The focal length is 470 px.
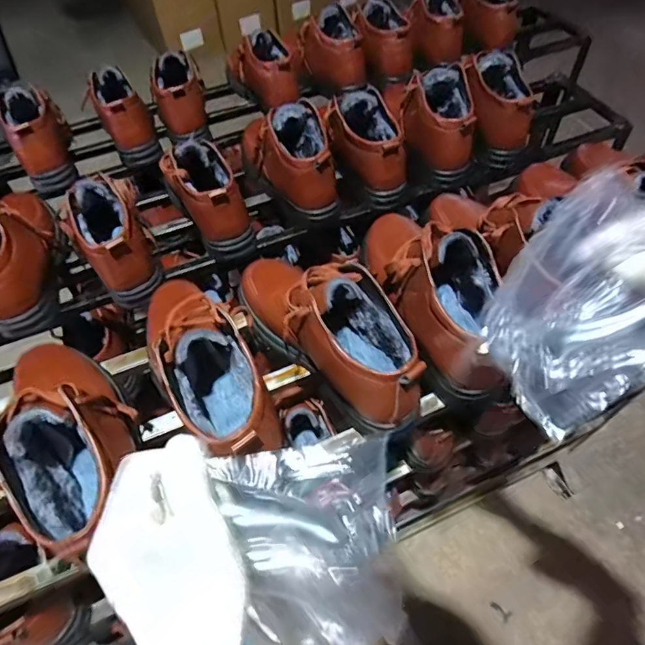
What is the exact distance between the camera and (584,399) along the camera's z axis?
0.351 metres

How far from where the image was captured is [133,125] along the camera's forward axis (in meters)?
0.909

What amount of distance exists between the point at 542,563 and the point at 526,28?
161.8cm

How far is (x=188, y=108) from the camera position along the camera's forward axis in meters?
0.921

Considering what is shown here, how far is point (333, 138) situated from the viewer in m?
0.809

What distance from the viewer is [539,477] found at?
5.155ft

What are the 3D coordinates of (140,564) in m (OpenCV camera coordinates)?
(-0.103, 0.137, 0.266)

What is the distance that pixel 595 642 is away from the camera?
1.341 meters

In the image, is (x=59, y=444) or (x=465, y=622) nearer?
(x=59, y=444)

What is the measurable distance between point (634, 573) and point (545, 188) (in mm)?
1379

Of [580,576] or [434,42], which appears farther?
[580,576]

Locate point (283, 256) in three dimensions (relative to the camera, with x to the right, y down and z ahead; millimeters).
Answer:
(-82, -137, 973)

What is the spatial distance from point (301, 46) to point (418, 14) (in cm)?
28.5

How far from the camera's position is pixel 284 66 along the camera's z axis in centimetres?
96.4

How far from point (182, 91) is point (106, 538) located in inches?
33.74

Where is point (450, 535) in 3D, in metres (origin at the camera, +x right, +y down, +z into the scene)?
(0.410, 0.681, 1.500)

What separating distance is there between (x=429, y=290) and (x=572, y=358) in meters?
0.162

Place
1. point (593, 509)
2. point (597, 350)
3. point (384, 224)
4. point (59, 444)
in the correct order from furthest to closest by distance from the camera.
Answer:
point (593, 509) → point (384, 224) → point (59, 444) → point (597, 350)

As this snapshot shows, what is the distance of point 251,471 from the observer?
1.066ft

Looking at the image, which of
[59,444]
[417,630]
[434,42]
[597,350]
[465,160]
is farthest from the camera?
[417,630]

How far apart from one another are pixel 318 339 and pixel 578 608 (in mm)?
1447

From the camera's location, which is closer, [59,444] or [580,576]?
[59,444]

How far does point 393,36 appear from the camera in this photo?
3.346 feet
